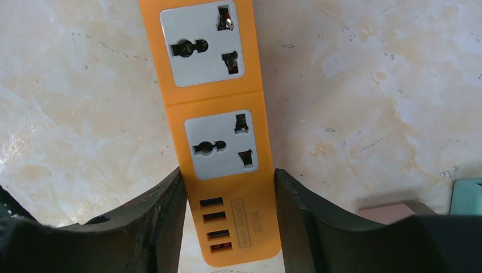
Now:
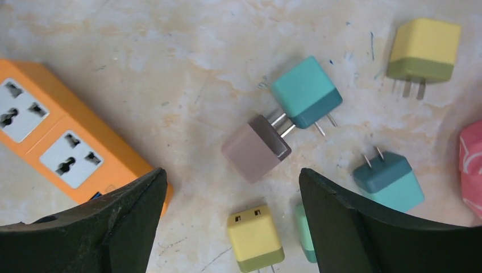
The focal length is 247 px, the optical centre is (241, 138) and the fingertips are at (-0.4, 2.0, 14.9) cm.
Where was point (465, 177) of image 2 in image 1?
out of view
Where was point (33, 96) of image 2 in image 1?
[239, 42]
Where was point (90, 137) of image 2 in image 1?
[265, 133]
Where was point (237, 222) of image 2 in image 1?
out of view
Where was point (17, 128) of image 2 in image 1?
[190, 69]
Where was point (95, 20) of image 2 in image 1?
out of view
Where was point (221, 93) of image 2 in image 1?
[397, 156]
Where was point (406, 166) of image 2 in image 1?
out of view
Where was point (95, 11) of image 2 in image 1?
out of view
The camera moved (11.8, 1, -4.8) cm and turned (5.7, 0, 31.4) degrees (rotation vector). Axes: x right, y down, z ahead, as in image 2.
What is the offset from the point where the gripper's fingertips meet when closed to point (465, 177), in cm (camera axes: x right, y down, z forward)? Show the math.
Match in image 1: out of view, so can't triangulate
Depth ≈ 20.7 cm
Right of the camera ≈ 19.1 cm
Down from the camera ≈ 3.3 cm
Offset = (right, down, depth) − fingertips = (19.1, 3.3, 20.7) − (-0.4, 2.0, 14.9) = (19.5, 1.3, 5.8) cm
Would closing now pinch that exact spot? no
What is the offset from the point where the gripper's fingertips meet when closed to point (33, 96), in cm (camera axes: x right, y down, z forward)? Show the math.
Match in image 1: (239, 42)
Lens distortion: small
With the camera's turn undone = (239, 42) rotated by (-5.7, 0, -31.4) degrees = (197, 83)
Shift in x = 197 − 33 = 164 px
Pixels from centre = 197 − 241 = -44 px
Depth = (focal length × move right − pixels from centre × move ahead) / shift = (247 × 11.8 − (-44) × (-4.8)) / 164 = (2914.6 − 211.2) / 164 = 2703.4 / 164 = 16.5 cm
Right of the camera ≈ -14.1 cm
Down from the camera ≈ -2.8 cm
Offset = (right, down, depth) − fingertips = (-14.1, -2.8, 16.5) − (-0.4, 2.0, 14.9) = (-13.7, -4.8, 1.6) cm
Would closing now pinch that exact spot? no
